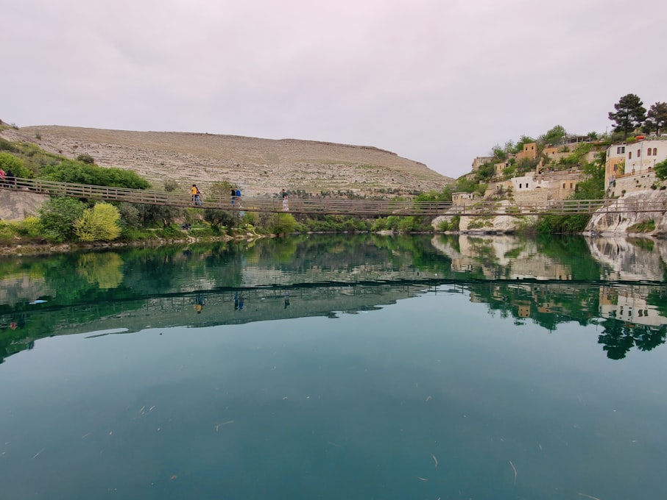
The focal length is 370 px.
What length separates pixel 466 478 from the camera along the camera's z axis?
357 cm

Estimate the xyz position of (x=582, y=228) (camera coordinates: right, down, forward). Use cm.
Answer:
(3507, -304, 5251)

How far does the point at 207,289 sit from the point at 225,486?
1180 cm

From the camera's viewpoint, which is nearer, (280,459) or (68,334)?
(280,459)

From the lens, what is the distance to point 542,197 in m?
64.3

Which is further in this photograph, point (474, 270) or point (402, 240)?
point (402, 240)

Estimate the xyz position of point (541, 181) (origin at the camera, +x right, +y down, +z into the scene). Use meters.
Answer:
(36.06, -11.79, 64.73)

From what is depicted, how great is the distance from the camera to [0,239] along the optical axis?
81.4ft

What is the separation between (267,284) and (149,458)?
12.1 metres

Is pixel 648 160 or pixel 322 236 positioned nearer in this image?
pixel 648 160

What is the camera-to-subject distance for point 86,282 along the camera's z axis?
15.3 meters

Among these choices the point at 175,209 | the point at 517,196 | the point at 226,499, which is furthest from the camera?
the point at 517,196

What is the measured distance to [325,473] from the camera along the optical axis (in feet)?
12.0

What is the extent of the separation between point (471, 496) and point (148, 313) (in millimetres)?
9647

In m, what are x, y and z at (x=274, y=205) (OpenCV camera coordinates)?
(-3.84, -2.87, 24.05)

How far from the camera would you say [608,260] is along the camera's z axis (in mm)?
21203

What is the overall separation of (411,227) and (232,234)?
4180cm

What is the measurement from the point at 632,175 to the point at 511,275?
4172 cm

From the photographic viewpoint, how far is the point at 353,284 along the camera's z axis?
51.0ft

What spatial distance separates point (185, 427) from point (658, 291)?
1467cm

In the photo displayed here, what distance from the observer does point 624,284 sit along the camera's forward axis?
13702mm

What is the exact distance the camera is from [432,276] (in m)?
17.2

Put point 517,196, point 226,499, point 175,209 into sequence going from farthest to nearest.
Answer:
point 517,196, point 175,209, point 226,499
